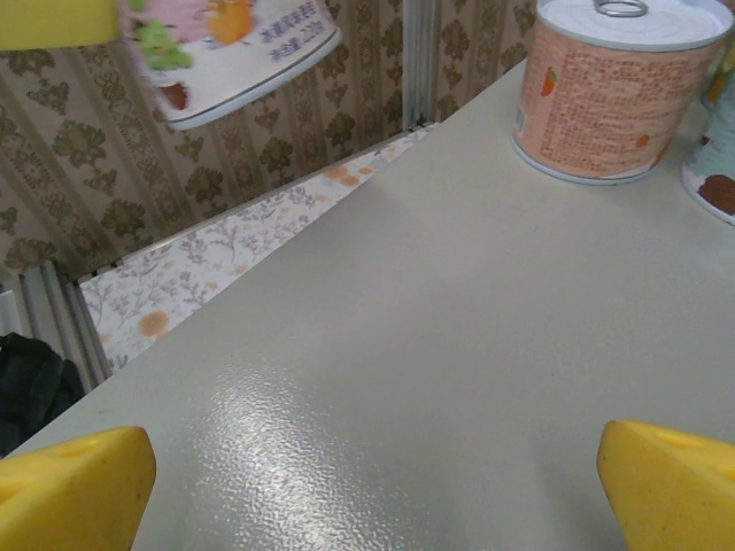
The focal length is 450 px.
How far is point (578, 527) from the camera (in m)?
0.114
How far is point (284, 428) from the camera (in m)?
0.135
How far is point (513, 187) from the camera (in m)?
0.209
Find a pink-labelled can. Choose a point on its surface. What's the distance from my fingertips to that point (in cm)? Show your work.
Where the fingertips would meet: at (376, 445), depth ≈ 9.3 cm
Pink-labelled can: at (611, 83), depth ≈ 17.6 cm
Forward = object depth − fingertip depth = 17.6 − 9.3 = 8.3 cm
Right of the fingertips ≈ 9.4 cm
Down from the fingertips ≈ -11.2 cm
Straight-line distance = √(forward² + right² + down²) = √(8.3² + 9.4² + (-11.2)²) = 16.8 cm
